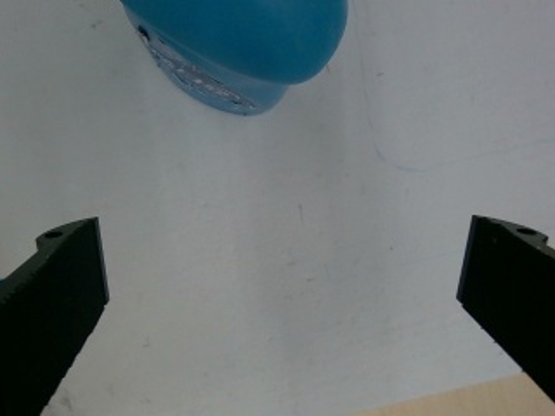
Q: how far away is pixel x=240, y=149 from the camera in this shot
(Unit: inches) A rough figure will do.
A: 11in.
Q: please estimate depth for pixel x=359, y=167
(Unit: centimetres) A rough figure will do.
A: 29cm.
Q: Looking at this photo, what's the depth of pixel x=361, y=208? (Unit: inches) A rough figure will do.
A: 12in.
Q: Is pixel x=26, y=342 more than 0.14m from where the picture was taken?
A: No.
